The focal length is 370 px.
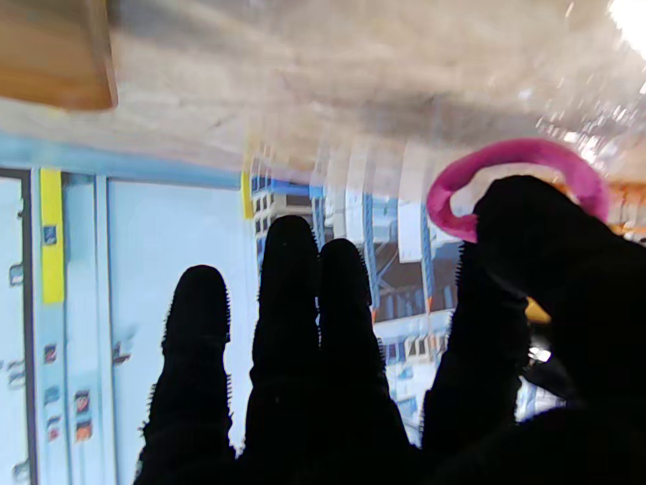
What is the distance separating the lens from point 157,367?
44.4 cm

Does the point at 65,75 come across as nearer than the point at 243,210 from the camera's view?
Yes

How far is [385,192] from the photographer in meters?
0.590

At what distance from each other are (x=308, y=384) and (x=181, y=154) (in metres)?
0.381

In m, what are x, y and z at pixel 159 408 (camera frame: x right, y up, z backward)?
(-0.043, -0.044, -0.100)

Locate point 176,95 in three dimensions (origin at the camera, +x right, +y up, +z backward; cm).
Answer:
(-9.2, 9.3, -24.0)

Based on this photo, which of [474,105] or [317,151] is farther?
[317,151]

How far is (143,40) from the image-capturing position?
174 mm

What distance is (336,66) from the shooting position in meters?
0.181

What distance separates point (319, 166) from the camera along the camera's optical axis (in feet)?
1.368

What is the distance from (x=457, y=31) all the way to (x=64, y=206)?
0.424 m

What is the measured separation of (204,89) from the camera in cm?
22.6

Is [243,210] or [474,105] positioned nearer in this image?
[474,105]

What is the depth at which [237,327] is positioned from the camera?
49.9 centimetres

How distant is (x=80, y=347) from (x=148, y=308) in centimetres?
7.4

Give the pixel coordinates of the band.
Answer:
(511, 158)

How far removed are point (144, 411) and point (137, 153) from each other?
293 mm

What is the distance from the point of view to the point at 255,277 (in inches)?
20.30
